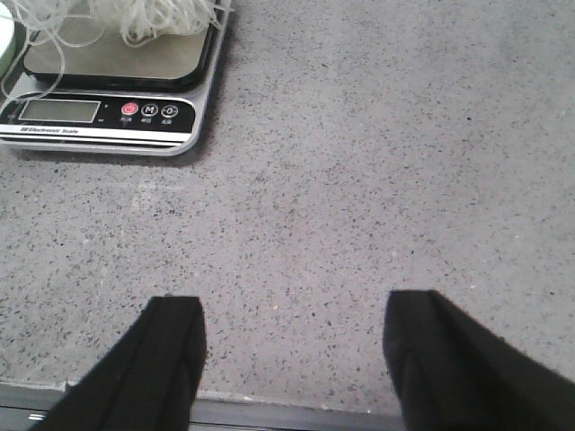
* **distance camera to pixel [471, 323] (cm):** 9
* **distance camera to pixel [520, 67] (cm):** 38
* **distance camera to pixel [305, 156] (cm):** 32
